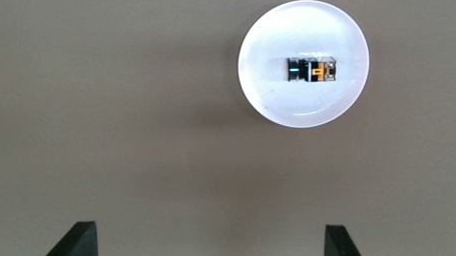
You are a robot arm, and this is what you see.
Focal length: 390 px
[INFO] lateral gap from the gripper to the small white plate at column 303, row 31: Right by 10.4 centimeters
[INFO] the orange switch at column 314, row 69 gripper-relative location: Right by 11.6 centimeters / up by 5.0 centimeters / forward by 37.5 centimeters
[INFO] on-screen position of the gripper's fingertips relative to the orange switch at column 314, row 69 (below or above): Below
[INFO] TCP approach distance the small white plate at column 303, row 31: 39.9 centimeters
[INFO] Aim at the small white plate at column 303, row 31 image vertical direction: Up
